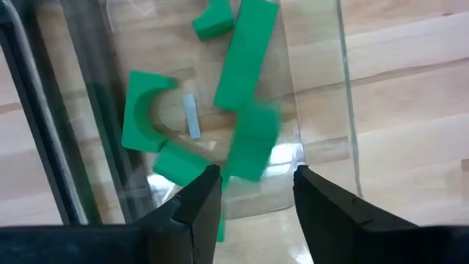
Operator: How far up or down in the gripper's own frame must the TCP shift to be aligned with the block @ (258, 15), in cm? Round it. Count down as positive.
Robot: -8
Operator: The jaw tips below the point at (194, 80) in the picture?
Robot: yes
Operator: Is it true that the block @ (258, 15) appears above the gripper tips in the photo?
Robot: yes
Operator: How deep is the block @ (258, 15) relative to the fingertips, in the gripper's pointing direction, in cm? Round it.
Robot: 11
